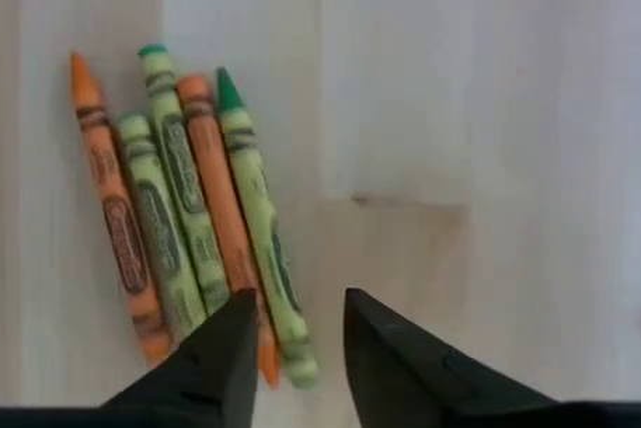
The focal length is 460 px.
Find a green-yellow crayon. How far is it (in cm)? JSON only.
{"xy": [180, 296], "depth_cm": 13.0}
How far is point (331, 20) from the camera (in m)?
0.131
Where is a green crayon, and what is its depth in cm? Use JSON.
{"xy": [236, 122], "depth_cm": 12.8}
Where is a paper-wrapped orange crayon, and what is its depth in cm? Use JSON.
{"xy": [154, 338], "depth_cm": 13.1}
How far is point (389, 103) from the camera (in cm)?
13.1
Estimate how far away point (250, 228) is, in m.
0.130
